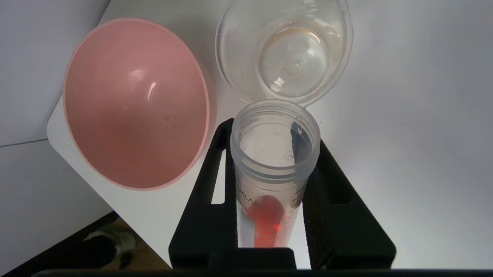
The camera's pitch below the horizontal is 72 degrees.
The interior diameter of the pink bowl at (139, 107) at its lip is 0.14 m.
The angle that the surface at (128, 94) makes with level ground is 52 degrees.
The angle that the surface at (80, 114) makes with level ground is 74 degrees.
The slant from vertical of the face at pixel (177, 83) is 82 degrees.
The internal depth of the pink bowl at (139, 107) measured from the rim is 0.07 m.
